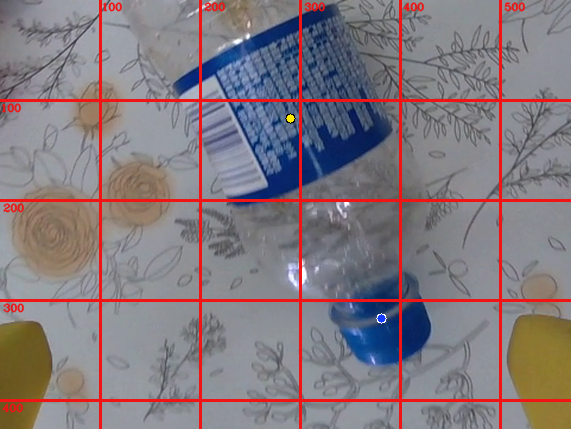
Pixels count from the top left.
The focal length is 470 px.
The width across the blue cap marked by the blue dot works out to 2.8 centimeters.
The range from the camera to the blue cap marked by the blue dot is 14.7 centimeters.
